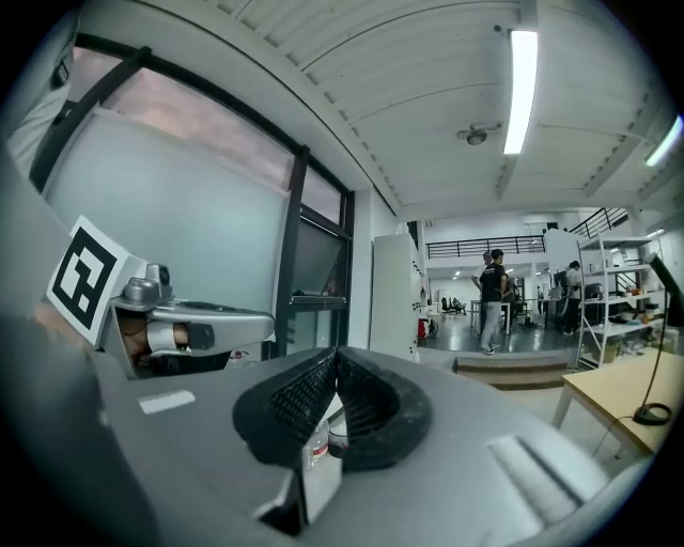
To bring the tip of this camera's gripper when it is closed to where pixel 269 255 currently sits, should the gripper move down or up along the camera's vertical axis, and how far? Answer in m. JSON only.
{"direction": "up", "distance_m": 0.155}

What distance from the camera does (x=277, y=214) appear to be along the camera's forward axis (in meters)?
1.199

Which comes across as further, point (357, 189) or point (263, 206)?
point (357, 189)

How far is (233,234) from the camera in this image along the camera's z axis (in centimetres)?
91.8

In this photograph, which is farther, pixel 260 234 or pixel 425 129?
pixel 425 129

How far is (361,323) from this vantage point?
168.4 centimetres

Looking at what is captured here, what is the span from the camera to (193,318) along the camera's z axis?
85 mm

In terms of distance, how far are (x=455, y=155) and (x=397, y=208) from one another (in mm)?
1356

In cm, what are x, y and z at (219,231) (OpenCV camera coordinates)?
(-74.8, -23.7, 84.5)

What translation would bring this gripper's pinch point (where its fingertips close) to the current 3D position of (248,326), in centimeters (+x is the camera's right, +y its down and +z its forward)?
(-6.8, -0.7, 1.0)

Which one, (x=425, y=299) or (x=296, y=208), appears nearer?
(x=296, y=208)

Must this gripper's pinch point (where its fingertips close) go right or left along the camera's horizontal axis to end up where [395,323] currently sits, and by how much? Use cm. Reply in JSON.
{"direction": "right", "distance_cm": 54.9}

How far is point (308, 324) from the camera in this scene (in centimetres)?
156.7

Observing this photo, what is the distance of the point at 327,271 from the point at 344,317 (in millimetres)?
569

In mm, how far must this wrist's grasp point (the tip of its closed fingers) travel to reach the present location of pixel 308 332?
1609

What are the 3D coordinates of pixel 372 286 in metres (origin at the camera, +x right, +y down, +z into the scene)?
(0.347, 0.189, 1.724)

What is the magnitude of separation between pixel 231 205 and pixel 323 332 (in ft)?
4.991

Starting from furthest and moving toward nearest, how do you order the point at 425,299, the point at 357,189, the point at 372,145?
the point at 425,299 > the point at 357,189 > the point at 372,145

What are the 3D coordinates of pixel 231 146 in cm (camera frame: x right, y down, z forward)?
(-77.7, -87.5, 84.6)

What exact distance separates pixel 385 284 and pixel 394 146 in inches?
61.73

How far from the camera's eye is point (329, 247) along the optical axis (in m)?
1.736

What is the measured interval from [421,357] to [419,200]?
8.778ft

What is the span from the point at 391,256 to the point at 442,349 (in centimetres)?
187.7

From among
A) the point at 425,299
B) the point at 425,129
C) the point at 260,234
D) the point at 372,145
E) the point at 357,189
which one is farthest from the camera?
the point at 425,299

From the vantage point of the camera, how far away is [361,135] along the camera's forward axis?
4.637ft

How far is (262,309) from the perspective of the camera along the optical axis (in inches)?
41.95

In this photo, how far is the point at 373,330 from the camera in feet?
5.202
